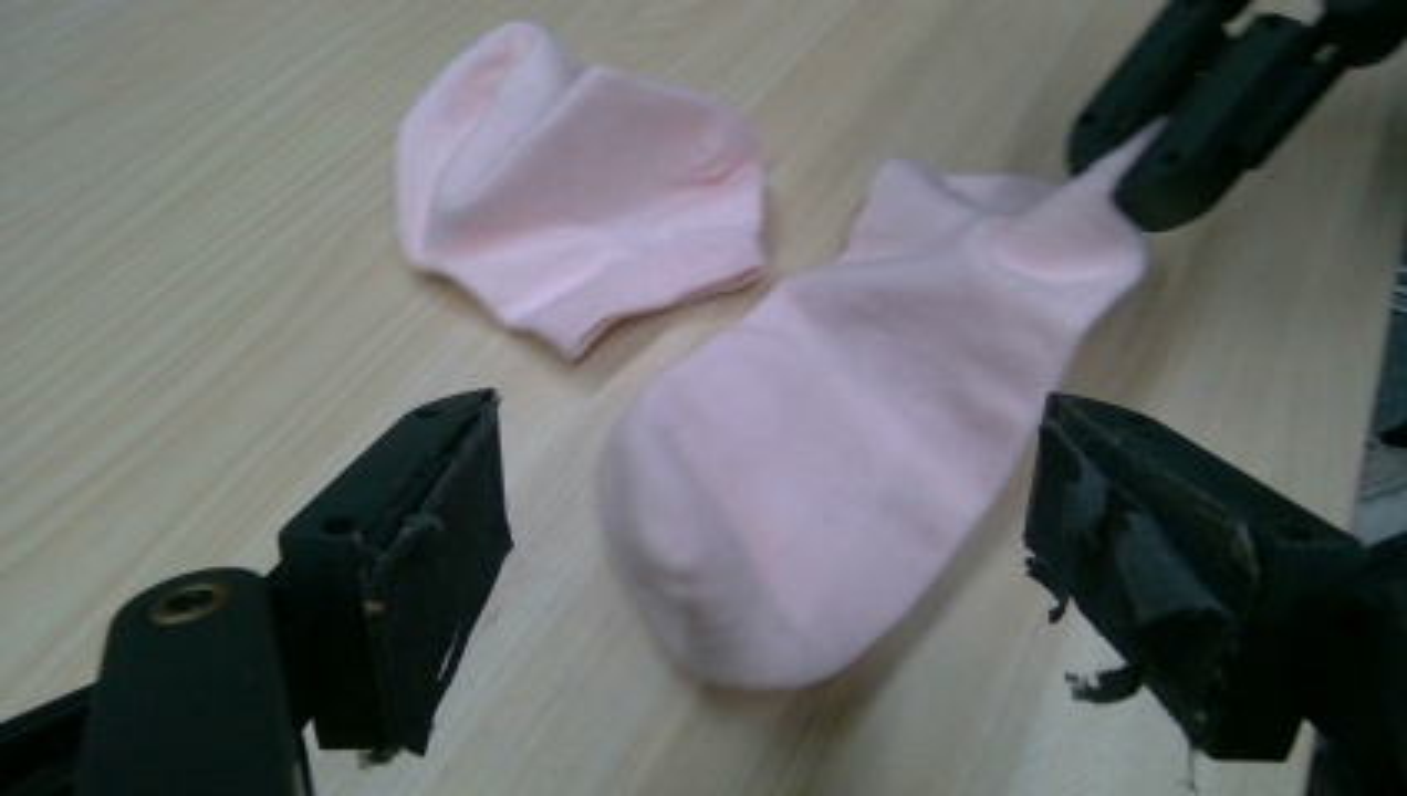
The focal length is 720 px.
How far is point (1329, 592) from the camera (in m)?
0.06
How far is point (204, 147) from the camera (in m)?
0.26
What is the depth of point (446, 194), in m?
0.21
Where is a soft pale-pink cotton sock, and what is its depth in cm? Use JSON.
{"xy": [579, 174], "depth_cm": 20.3}
